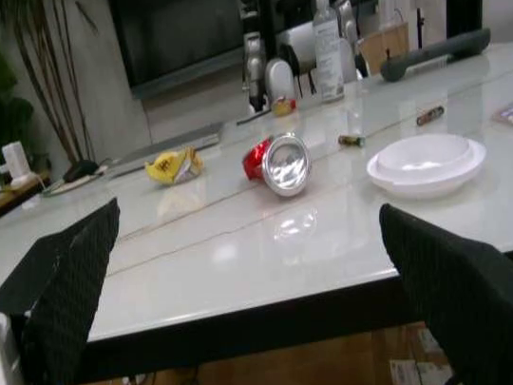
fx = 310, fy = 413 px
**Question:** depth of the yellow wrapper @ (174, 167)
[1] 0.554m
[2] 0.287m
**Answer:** [1]

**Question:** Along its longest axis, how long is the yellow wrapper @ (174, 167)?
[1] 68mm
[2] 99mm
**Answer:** [2]

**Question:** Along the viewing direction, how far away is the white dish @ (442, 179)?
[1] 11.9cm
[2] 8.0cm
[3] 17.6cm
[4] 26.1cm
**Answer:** [4]

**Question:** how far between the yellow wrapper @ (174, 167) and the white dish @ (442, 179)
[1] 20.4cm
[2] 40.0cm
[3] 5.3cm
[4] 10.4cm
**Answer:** [2]

